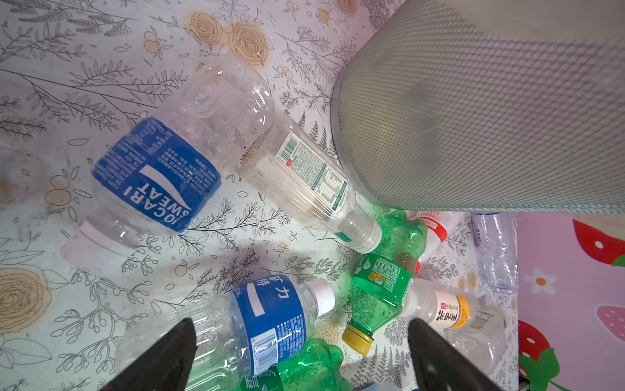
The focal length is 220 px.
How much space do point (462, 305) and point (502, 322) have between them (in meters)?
0.174

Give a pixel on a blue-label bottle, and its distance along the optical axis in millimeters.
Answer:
(267, 322), 162 millimeters

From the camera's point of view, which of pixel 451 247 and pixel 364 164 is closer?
pixel 364 164

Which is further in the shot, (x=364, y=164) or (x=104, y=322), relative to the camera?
(x=364, y=164)

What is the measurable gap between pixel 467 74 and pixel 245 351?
0.232 metres

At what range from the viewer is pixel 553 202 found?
0.517ft

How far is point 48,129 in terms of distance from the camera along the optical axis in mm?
152

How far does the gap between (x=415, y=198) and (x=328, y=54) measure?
0.200 metres

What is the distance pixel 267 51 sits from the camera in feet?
0.777

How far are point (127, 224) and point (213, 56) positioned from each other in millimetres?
165

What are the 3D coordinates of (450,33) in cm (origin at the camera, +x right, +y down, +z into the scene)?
(9.9, -10.9, 14.8)

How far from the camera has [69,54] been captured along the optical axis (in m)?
0.159

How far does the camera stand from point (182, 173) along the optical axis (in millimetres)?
136

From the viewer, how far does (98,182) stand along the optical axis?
0.409ft

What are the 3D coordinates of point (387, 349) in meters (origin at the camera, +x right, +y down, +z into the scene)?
(0.120, 0.191, 0.311)

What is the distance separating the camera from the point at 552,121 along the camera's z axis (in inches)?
4.93

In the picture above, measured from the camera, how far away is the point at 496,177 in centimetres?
16.7

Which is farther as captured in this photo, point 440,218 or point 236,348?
point 440,218
